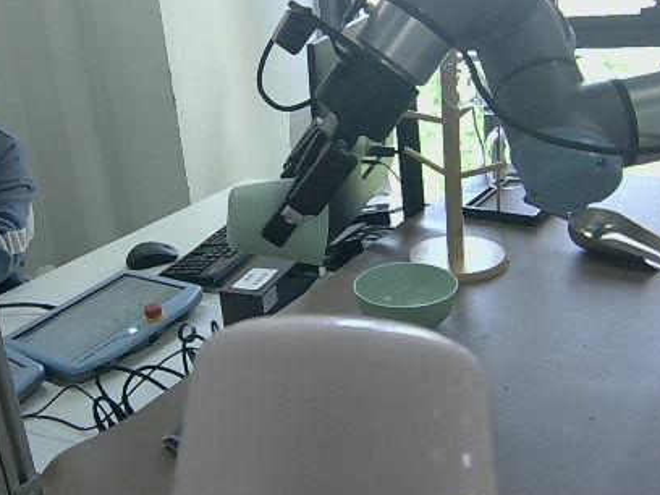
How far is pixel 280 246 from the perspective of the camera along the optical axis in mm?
665

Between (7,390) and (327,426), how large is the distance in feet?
2.078

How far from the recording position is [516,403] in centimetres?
82.4

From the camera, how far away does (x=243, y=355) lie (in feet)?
0.469

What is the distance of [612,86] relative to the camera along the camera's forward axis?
607mm

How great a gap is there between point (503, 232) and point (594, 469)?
605 mm

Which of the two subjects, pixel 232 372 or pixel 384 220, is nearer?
pixel 232 372

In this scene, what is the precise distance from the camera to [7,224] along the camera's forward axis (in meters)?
1.455

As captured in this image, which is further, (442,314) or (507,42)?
(442,314)

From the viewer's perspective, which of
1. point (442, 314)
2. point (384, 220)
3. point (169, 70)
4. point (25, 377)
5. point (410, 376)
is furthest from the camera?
point (169, 70)

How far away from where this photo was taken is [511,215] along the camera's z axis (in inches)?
52.87

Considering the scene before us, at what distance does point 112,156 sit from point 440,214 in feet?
6.063

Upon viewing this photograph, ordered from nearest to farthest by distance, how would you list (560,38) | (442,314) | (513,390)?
(560,38) → (513,390) → (442,314)

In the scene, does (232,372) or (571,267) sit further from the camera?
(571,267)

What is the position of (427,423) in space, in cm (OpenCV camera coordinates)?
(1.7, 3.0, 13.5)

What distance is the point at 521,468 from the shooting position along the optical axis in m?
0.728

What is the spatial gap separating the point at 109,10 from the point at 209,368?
2.805m

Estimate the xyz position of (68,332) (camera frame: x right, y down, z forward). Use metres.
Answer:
(-0.440, 0.144, 1.246)

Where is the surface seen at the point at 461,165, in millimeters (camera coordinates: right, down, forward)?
(195, -122, 1134)

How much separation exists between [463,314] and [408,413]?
899 mm

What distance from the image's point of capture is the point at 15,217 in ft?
4.866

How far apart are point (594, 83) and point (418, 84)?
13.8 centimetres

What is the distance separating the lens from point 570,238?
4.009 feet
